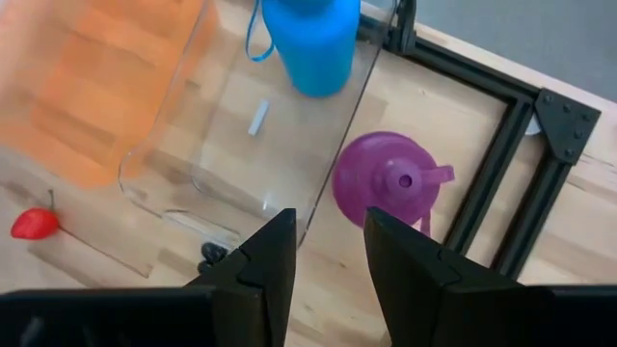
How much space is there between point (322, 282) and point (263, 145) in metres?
0.168

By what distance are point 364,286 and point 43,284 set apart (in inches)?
15.20

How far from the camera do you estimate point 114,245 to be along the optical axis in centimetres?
37.3

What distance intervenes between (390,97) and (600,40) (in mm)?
1297

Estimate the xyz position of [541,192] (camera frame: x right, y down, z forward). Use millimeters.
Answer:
(237, 21, 315)

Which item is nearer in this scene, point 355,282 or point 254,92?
point 355,282

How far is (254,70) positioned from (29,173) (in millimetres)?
311

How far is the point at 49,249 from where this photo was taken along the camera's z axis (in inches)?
14.99

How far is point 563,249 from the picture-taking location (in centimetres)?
32.3

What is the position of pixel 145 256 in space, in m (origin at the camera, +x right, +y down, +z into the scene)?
(-0.191, 0.101, 0.369)

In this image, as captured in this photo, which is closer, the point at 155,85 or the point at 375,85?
the point at 375,85

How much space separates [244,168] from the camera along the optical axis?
36.3cm

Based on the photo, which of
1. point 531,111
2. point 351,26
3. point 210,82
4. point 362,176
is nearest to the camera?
point 362,176

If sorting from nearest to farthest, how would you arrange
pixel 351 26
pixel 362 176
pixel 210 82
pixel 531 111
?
1. pixel 362 176
2. pixel 351 26
3. pixel 531 111
4. pixel 210 82

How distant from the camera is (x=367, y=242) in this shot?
0.104m

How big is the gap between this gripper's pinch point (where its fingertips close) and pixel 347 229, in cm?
24.6

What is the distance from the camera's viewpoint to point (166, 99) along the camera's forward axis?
1.236 ft

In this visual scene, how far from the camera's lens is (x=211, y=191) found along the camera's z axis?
0.366 metres

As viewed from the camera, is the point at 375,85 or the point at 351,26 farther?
the point at 375,85

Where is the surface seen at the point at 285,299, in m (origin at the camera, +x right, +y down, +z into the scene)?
(-0.006, 0.034, 0.082)

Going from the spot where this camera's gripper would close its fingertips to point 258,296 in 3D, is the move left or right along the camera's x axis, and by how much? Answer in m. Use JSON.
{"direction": "left", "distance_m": 0.019}

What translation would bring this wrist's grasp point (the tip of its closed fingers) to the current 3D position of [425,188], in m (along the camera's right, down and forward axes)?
(0.049, -0.010, 0.048)

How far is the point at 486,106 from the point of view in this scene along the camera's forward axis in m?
0.339

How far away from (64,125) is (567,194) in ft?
1.922

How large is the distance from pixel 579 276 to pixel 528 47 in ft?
3.736

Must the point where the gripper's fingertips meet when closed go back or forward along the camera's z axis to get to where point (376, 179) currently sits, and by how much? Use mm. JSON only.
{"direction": "forward", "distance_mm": 60}

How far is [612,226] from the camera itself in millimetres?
320
